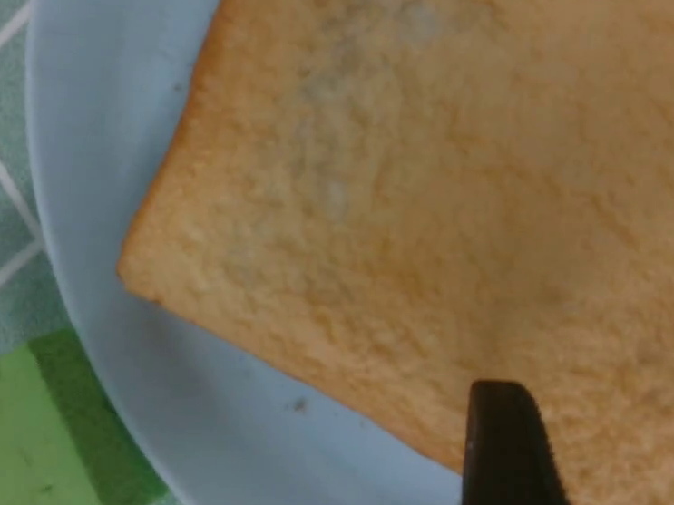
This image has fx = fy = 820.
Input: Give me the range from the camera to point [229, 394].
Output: Approximately 15.6 cm.
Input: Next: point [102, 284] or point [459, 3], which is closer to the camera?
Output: Point [459, 3].
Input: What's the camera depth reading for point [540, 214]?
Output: Approximately 12.1 cm.
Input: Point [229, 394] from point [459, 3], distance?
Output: Approximately 8.2 cm.
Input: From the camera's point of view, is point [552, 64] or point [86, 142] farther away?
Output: Point [86, 142].
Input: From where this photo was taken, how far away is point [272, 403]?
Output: Approximately 15.6 cm.
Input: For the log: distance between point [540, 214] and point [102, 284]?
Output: Approximately 8.1 cm.
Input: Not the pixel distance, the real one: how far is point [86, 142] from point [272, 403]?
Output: Approximately 6.0 cm.
